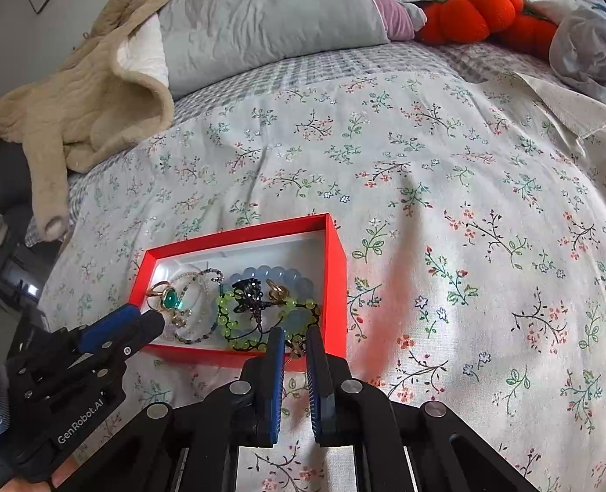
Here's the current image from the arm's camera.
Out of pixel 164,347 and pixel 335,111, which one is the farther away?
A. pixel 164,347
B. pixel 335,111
B. pixel 335,111
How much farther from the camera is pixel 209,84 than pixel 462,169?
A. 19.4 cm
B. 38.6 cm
B. 38.6 cm
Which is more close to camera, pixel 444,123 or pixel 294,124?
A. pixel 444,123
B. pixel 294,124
A. pixel 444,123
